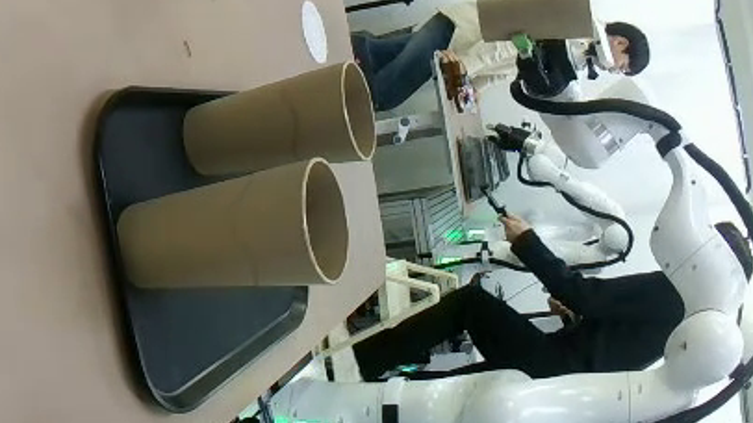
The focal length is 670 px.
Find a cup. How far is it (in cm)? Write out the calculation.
Position in the image: (306, 115)
Opposite edges: (184, 129), (371, 110)
Span in the image = √((371 - 184)² + (129 - 110)²) = 188 px
Actual span ≈ 16.0 cm
Depth = focal length × actual span / span in the image = 670 × 16.0 / 188 = 57.0 cm
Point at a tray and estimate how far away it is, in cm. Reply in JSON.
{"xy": [199, 334], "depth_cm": 58.0}
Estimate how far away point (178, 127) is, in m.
0.566
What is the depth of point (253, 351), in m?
0.662
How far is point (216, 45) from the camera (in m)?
0.668
